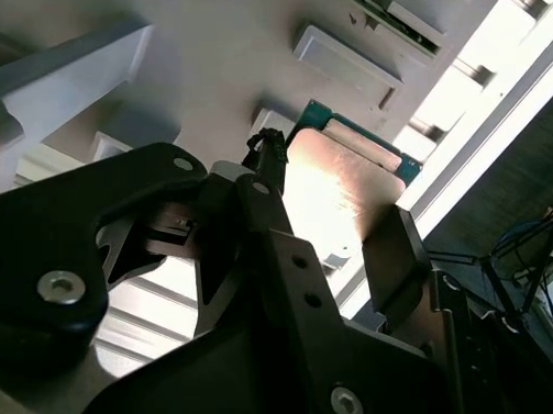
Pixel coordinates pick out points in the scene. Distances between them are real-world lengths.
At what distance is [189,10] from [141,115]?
0.063 meters

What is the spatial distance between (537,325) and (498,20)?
99.3 cm

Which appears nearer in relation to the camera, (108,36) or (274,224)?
(274,224)

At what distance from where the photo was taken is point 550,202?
1.188 m

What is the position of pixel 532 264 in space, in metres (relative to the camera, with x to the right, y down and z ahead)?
(0.716, 0.160, 1.165)

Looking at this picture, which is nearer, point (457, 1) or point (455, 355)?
point (455, 355)

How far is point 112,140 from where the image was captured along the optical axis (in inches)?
8.53

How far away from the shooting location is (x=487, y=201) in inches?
47.26

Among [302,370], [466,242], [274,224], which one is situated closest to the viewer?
[302,370]

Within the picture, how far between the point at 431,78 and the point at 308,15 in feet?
0.235

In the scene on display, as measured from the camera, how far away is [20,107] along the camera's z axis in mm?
132

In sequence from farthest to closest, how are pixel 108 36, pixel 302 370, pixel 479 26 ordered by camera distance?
1. pixel 479 26
2. pixel 108 36
3. pixel 302 370

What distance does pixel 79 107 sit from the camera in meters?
0.185

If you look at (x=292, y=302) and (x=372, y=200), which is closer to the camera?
(x=292, y=302)

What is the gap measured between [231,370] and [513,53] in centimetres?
23.2

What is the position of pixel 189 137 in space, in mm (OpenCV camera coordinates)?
(-50, -40, 255)

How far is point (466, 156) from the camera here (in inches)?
10.11

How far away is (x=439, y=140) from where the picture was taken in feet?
0.832

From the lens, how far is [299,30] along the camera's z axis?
22.1cm

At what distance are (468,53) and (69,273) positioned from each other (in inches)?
8.91

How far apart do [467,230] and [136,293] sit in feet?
3.744

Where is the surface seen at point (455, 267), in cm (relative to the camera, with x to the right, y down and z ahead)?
(50.6, 17.1, 119.6)

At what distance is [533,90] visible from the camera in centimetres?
23.4
